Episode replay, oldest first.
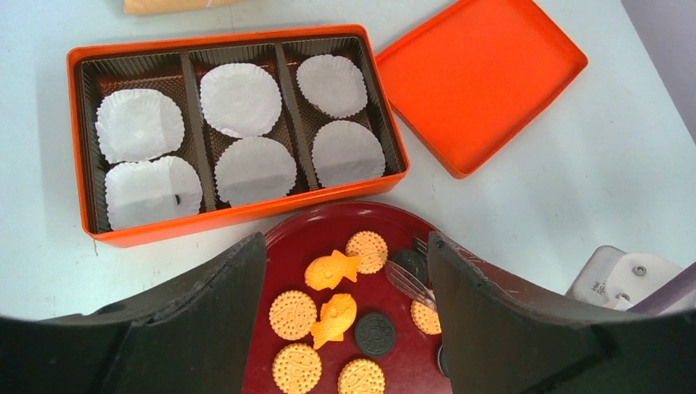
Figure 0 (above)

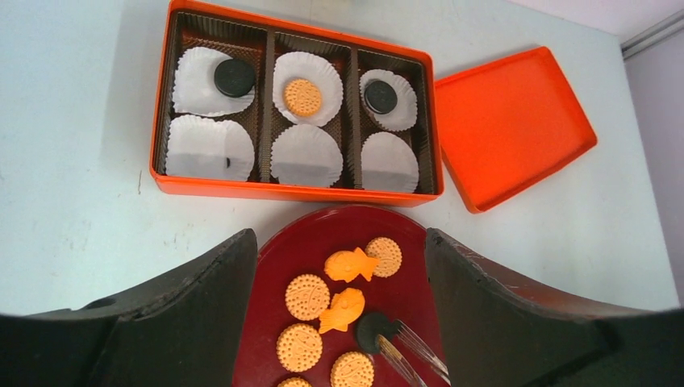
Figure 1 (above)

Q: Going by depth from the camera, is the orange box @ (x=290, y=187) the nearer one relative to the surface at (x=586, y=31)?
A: Yes
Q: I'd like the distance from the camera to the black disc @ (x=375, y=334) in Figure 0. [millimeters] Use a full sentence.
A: The estimated depth of the black disc @ (x=375, y=334) in Figure 0 from the camera is 371 millimeters.
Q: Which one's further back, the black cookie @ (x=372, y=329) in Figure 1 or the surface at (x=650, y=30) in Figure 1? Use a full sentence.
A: Between the black cookie @ (x=372, y=329) in Figure 1 and the surface at (x=650, y=30) in Figure 1, the greater distance from the camera belongs to the surface at (x=650, y=30) in Figure 1.
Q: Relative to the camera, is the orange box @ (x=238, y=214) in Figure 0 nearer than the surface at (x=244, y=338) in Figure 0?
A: No
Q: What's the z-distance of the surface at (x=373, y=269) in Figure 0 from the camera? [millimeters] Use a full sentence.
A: The depth of the surface at (x=373, y=269) in Figure 0 is 392 millimeters.
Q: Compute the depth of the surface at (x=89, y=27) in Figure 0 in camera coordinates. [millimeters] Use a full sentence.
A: Looking through the camera, the surface at (x=89, y=27) in Figure 0 is about 417 millimeters away.
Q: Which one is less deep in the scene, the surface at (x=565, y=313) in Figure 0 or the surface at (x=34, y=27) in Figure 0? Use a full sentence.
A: In the comparison between the surface at (x=565, y=313) in Figure 0 and the surface at (x=34, y=27) in Figure 0, the closer to the camera is the surface at (x=565, y=313) in Figure 0.
